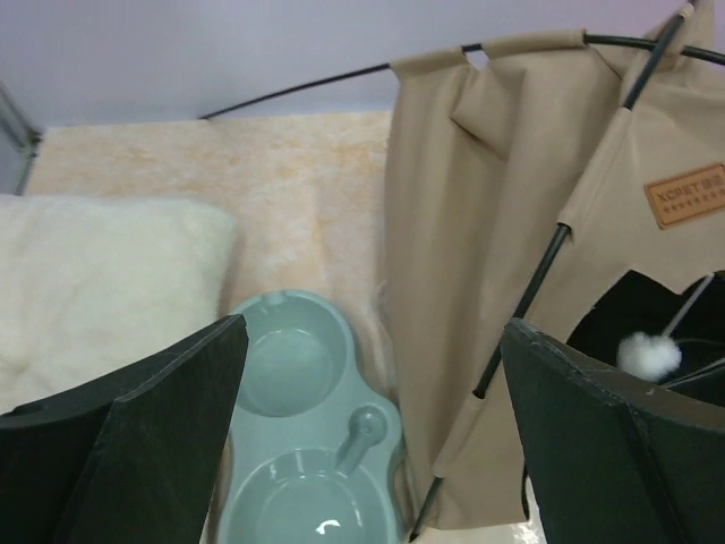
(1) would the gripper's fingertips end up beyond the fabric at (510, 150) after going 42 centimeters forward?
Solution: Yes
(2) In the photo, do the fingertips sit to the right or to the left of the fabric at (510, 150)?
Solution: Left
(3) To close up the space between the gripper and the black pole at (562, 232), which way should the gripper move sideways?
Solution: Right
(4) Looking at the picture, is the black pole at (562, 232) down or up from the fabric at (510, 150)? Just say which.
Solution: Down
